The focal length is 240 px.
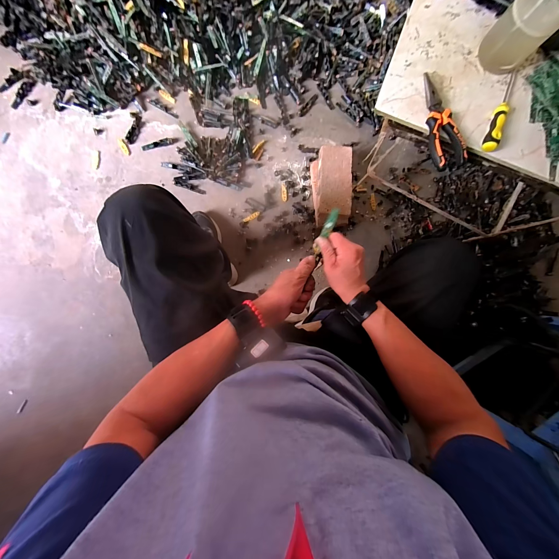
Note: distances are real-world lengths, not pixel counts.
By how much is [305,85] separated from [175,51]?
0.411m

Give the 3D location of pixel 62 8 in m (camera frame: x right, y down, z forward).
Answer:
(-0.592, -0.741, 0.662)

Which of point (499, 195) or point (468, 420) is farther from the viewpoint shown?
point (499, 195)

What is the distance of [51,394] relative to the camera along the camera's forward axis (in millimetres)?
744

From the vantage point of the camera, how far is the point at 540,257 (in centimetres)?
78.7

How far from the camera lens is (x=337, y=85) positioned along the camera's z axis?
0.815 m

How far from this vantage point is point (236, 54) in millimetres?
758

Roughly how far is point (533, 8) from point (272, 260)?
673 mm

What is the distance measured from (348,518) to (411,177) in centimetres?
92.8

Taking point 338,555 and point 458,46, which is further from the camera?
point 458,46

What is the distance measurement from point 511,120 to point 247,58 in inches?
29.26

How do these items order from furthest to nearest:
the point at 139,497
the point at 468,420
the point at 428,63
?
1. the point at 428,63
2. the point at 468,420
3. the point at 139,497

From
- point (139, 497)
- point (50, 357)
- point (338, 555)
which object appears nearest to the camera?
point (338, 555)

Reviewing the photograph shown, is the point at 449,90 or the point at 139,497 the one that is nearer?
the point at 139,497

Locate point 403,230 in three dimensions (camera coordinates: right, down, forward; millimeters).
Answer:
(423, -166, 827)

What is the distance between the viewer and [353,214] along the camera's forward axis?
0.833 meters

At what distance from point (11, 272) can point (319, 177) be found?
38.87 inches

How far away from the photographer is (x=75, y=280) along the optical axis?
76.1cm

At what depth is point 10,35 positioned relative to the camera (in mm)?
710

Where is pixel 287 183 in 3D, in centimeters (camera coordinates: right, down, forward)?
(2.6, -32.2, 80.9)

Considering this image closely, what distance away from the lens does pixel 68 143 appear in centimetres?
75.4

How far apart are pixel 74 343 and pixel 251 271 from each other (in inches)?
22.88

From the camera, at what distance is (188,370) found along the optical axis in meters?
0.304
